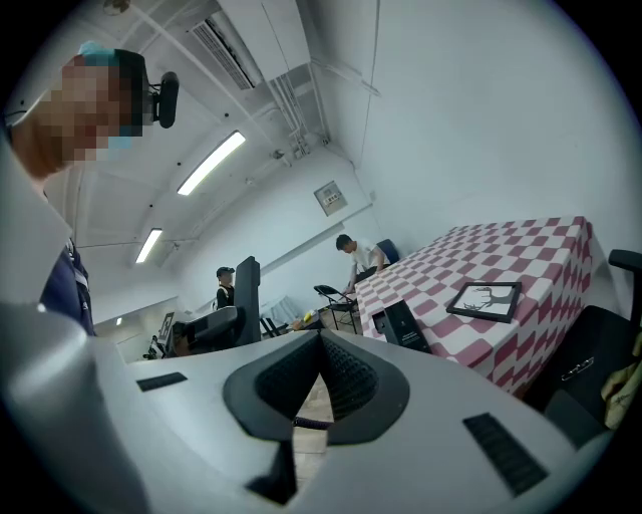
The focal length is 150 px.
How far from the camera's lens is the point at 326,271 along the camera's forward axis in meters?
2.954

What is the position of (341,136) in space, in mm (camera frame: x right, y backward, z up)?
(341, -2108, 1993)

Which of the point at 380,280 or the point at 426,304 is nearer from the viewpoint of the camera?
the point at 426,304

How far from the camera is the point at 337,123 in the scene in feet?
6.266

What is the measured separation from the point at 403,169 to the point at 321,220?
1.738 metres

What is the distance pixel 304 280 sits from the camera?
304.1 centimetres

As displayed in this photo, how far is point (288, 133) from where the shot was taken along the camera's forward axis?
2162 millimetres

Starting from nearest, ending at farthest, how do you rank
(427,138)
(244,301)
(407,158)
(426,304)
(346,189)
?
(244,301) < (426,304) < (427,138) < (407,158) < (346,189)

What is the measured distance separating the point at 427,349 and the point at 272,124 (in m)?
2.940

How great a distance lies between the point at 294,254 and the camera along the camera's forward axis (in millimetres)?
2997

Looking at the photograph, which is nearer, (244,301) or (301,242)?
(244,301)

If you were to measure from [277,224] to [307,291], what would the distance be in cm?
149.1

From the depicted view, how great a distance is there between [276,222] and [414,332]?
2967 mm

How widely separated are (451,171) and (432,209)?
49.8cm

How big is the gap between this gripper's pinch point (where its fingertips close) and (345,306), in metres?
1.757

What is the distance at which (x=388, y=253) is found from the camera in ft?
6.690

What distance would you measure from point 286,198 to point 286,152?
2.887 ft

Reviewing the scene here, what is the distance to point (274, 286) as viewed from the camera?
10.365ft

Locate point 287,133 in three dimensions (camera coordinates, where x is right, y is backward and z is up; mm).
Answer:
(-574, -2154, 2126)

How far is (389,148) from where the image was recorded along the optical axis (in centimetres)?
124.8

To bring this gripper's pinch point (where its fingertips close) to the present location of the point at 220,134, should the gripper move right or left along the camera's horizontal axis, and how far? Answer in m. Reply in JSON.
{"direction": "left", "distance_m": 1.415}

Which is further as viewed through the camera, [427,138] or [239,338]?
[427,138]

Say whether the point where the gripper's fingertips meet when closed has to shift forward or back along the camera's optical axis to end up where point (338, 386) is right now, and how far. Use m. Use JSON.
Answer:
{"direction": "back", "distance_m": 0.028}

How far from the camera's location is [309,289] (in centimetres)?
304.7

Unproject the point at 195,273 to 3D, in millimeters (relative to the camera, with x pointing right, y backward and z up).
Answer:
(-3417, -3431, -454)

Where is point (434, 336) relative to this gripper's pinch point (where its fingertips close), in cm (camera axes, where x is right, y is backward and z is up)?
(32.0, -22.5, -16.7)

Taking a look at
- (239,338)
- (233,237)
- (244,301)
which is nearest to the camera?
(239,338)
